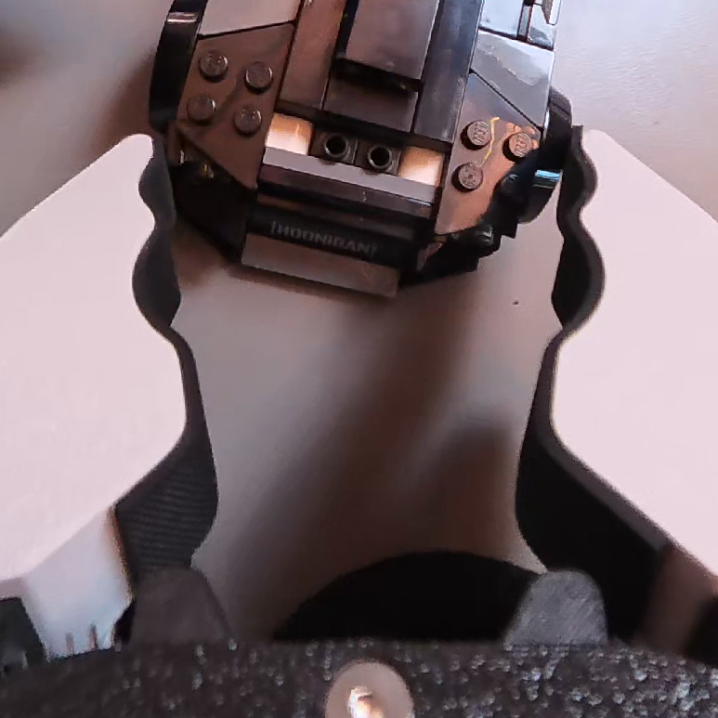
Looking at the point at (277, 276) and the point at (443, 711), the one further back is the point at (277, 276).
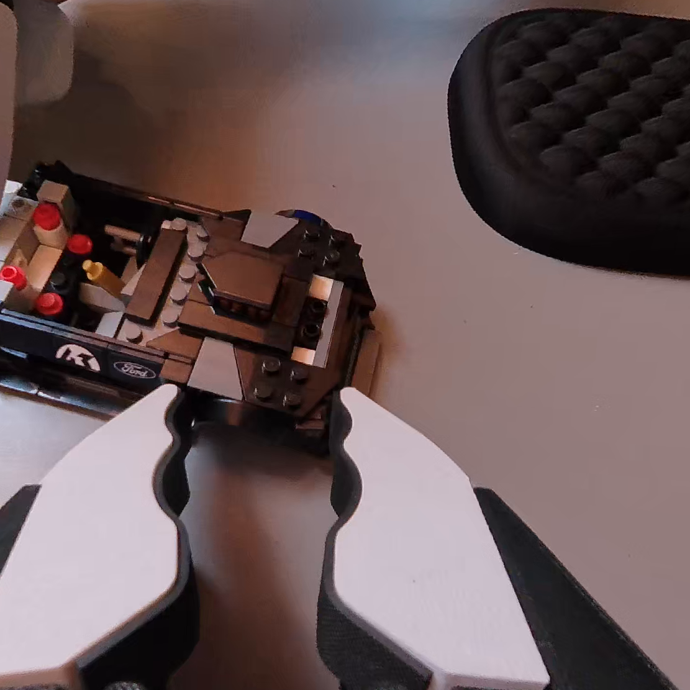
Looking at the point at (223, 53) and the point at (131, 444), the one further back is the point at (223, 53).
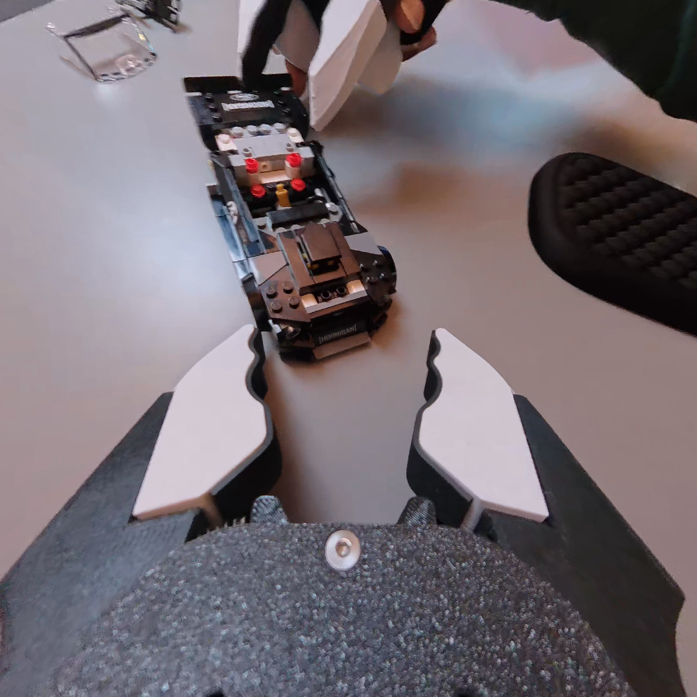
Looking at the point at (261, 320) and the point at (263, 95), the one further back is the point at (263, 95).
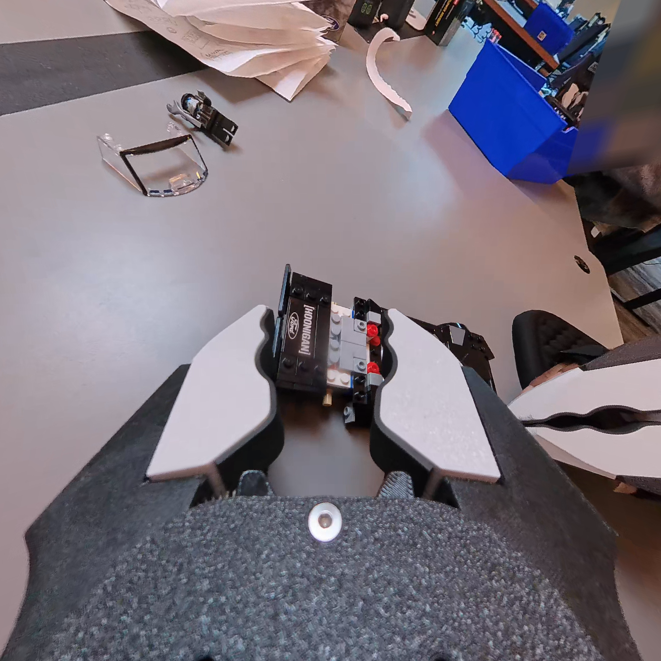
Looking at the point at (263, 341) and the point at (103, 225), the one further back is the point at (103, 225).
